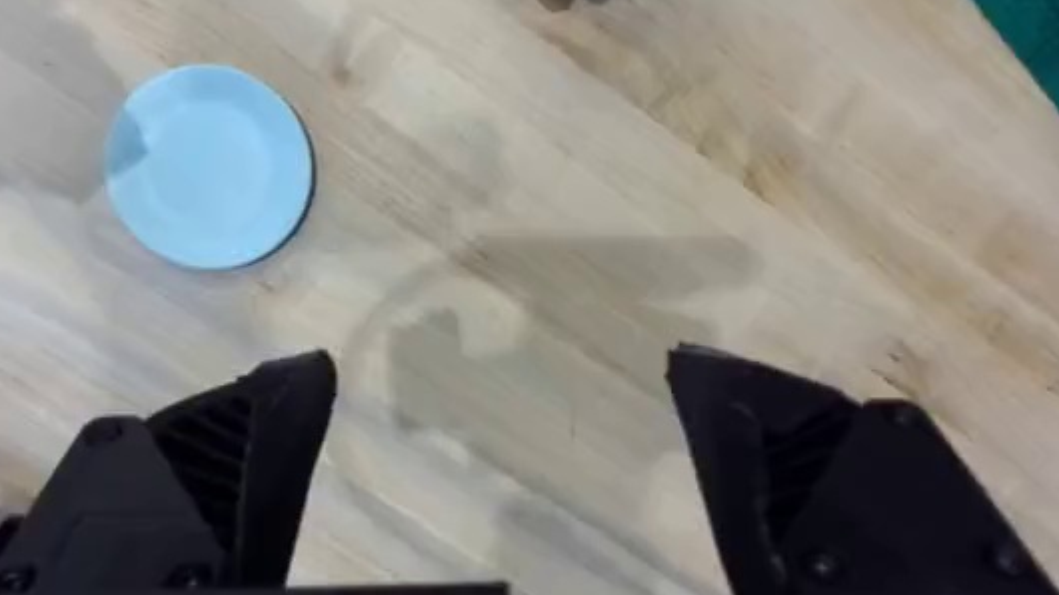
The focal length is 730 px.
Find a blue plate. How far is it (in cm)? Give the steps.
Pixel: (210, 160)
Edge pixels: (104, 167), (312, 167)
Apparent size = 312 - 104 = 208 px
Actual size ≈ 11.7 cm
Depth = focal length * actual size / apparent size = 730 * 11.7 / 208 = 41.1 cm
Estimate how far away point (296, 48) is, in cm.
41.8
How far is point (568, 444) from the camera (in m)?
0.450
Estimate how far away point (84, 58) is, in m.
0.412
